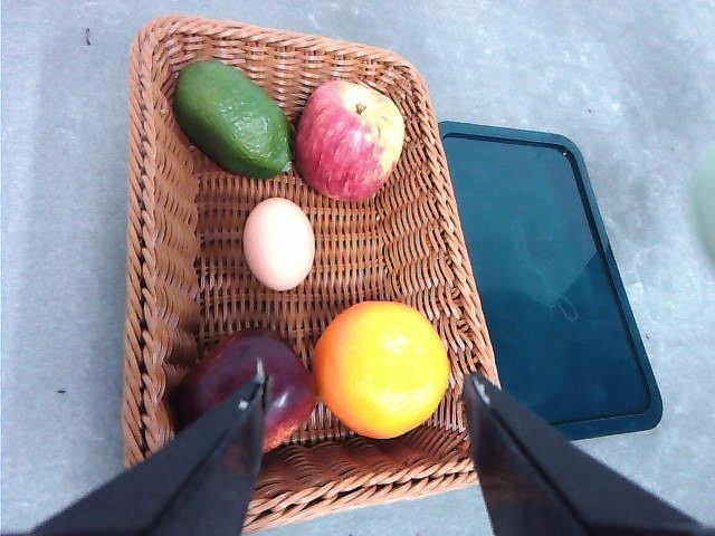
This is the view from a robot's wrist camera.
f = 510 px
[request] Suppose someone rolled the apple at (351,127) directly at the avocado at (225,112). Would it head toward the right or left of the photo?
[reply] Left.
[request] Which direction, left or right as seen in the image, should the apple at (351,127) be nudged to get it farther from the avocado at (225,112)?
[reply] Right.
